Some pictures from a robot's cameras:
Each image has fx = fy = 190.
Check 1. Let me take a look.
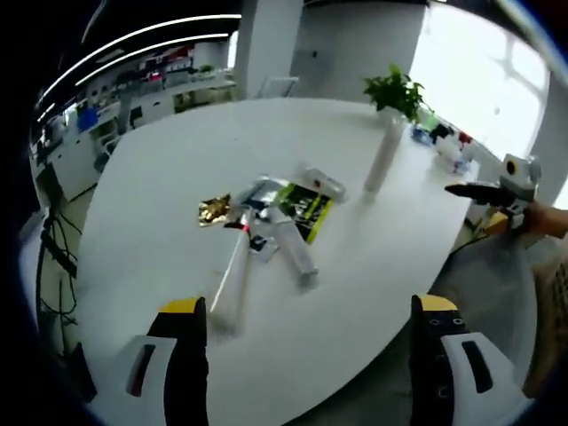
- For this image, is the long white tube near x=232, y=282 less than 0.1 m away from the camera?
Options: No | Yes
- No
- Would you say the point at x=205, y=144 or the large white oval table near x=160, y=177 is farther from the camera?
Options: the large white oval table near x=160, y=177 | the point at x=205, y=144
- the point at x=205, y=144
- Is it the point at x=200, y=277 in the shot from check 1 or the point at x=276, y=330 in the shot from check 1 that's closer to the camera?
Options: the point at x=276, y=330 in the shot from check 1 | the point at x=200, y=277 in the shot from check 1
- the point at x=276, y=330 in the shot from check 1
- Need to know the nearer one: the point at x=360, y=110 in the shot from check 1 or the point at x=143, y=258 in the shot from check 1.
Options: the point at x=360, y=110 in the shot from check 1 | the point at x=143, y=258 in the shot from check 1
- the point at x=143, y=258 in the shot from check 1
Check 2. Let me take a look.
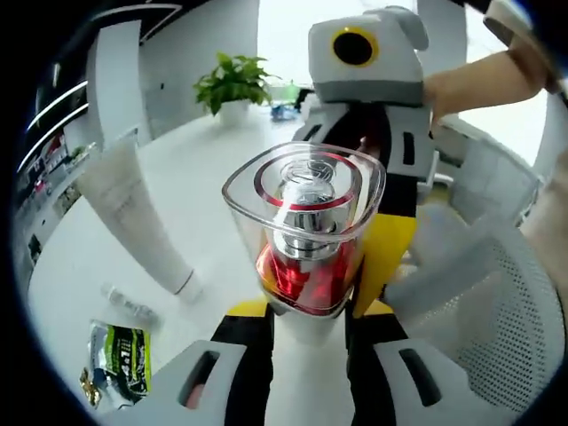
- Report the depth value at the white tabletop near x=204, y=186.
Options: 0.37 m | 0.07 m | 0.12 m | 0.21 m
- 0.37 m
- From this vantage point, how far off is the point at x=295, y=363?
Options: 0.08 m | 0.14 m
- 0.14 m
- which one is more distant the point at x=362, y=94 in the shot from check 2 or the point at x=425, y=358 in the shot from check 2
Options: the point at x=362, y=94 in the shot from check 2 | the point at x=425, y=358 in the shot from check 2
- the point at x=362, y=94 in the shot from check 2
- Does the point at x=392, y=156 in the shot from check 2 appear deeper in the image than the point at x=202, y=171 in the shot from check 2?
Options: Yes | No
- No
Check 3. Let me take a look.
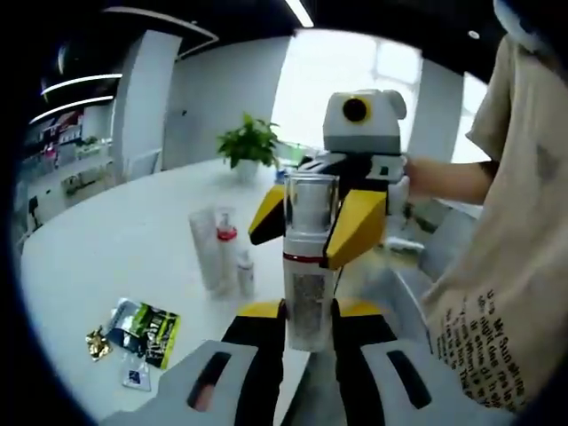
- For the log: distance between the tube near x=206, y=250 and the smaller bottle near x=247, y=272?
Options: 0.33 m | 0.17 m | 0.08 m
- 0.08 m
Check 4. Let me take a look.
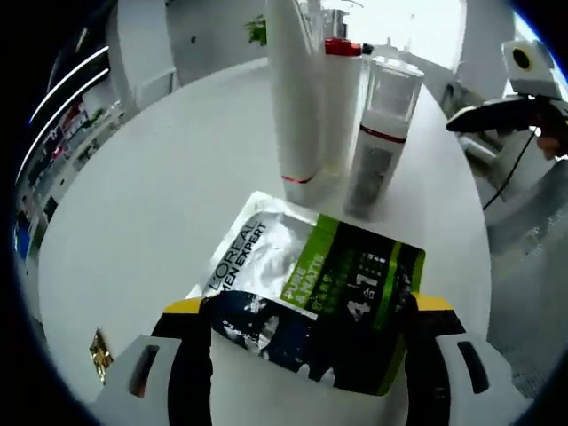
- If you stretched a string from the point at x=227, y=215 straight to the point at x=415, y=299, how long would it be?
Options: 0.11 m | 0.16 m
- 0.16 m
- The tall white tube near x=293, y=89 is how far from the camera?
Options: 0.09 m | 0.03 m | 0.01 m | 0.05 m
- 0.09 m
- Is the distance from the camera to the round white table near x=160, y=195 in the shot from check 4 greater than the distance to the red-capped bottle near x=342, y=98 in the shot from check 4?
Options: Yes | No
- Yes
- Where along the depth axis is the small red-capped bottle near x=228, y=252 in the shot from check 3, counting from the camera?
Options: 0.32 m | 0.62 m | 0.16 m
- 0.32 m
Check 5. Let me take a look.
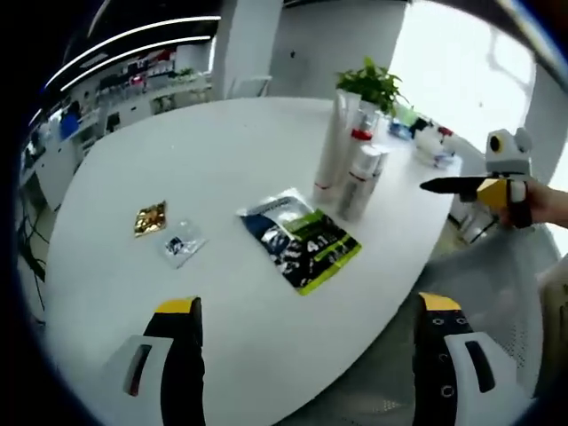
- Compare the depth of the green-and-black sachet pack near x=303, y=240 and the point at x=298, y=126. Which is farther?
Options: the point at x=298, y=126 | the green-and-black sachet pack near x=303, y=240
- the point at x=298, y=126
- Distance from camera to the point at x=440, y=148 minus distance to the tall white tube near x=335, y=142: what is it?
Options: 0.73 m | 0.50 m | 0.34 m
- 0.34 m
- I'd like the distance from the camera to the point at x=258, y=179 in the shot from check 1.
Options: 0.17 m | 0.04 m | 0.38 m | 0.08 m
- 0.38 m
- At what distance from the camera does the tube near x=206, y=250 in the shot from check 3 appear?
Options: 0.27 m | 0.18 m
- 0.27 m
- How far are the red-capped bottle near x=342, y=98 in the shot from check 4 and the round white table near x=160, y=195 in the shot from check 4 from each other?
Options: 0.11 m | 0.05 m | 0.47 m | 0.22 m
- 0.22 m
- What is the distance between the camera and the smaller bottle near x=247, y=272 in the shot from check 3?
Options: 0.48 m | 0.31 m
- 0.31 m
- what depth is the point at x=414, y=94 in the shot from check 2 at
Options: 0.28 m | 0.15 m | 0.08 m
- 0.08 m
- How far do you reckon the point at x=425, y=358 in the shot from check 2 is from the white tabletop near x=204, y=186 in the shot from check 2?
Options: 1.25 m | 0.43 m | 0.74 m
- 0.43 m
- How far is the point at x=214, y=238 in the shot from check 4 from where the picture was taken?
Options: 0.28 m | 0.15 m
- 0.15 m
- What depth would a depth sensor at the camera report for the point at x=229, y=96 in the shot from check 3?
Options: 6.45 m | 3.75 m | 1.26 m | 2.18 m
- 2.18 m
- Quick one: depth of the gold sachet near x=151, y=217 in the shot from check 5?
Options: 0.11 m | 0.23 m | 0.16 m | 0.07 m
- 0.23 m
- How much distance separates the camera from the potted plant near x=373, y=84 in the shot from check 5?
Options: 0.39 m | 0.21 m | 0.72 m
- 0.72 m
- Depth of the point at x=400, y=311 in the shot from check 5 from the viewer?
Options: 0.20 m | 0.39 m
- 0.20 m
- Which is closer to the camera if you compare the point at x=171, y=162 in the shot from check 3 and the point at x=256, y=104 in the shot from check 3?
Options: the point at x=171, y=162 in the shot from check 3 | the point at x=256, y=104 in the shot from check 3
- the point at x=256, y=104 in the shot from check 3
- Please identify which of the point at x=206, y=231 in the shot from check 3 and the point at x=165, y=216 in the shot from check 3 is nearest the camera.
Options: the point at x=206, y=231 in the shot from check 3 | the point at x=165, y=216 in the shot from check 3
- the point at x=206, y=231 in the shot from check 3
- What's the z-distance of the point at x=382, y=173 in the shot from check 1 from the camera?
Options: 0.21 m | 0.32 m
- 0.32 m
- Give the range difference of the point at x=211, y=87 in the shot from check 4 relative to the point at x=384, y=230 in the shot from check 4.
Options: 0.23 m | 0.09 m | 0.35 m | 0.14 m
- 0.35 m
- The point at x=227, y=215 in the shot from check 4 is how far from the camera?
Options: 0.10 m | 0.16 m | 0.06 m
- 0.16 m
